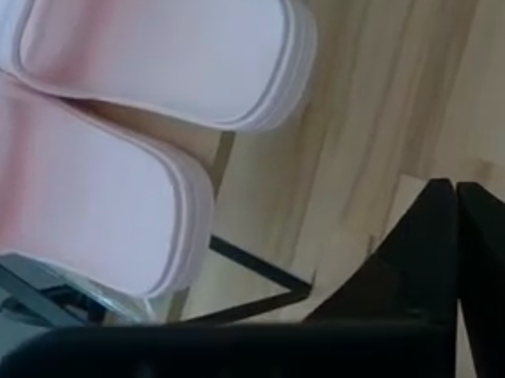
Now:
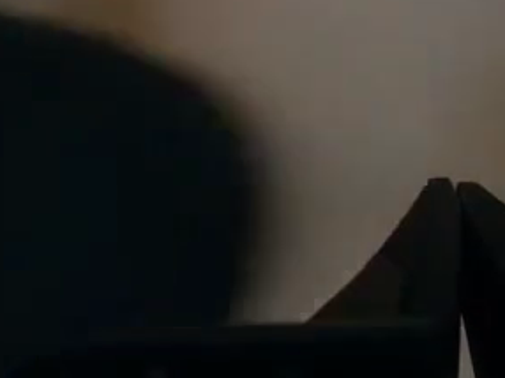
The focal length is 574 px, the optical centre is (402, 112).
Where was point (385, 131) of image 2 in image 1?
out of view
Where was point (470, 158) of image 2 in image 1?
out of view
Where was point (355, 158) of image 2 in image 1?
out of view
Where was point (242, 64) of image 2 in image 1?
out of view
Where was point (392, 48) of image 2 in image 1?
out of view
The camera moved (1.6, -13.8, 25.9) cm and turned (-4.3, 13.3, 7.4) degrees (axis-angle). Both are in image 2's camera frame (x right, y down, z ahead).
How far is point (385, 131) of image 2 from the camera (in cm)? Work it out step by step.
In image 1: out of view, so can't triangulate
Depth ≈ 13.4 cm
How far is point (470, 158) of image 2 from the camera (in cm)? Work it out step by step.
In image 1: out of view, so can't triangulate
Depth ≈ 13.0 cm
